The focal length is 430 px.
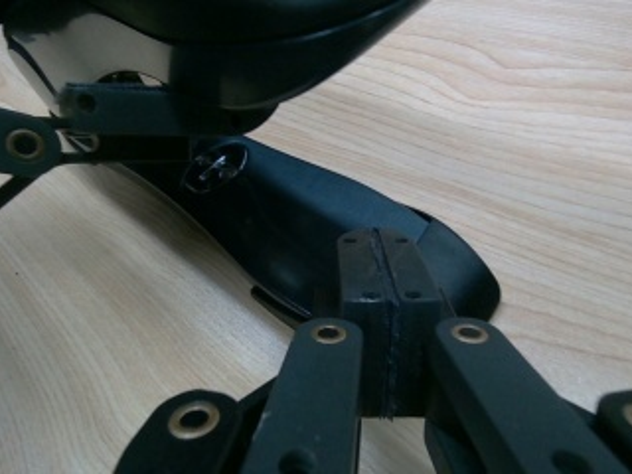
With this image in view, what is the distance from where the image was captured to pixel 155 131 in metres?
0.083

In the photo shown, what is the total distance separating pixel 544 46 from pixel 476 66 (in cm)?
3.1

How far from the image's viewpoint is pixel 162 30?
0.069 m

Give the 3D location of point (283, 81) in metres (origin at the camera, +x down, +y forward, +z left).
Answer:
(-0.022, 0.061, 0.005)

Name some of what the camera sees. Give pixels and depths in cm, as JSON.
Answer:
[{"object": "small screw", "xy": [214, 168], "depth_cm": 16.3}]

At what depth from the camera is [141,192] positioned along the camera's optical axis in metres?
0.193

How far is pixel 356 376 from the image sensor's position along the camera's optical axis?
5.1 cm

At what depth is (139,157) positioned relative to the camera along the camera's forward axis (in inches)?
3.79

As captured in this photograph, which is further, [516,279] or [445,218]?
[445,218]

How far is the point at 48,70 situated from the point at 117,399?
101 millimetres

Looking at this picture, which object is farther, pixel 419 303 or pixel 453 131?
pixel 453 131

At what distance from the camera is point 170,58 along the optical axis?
7.3 cm

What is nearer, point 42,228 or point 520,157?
point 520,157

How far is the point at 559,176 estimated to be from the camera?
0.140m

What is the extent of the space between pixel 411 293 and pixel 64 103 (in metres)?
0.066

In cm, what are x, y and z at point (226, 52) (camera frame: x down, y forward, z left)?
(-2.7, 6.3, 1.3)

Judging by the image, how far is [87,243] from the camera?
18.0 centimetres

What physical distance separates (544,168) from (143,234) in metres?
0.153
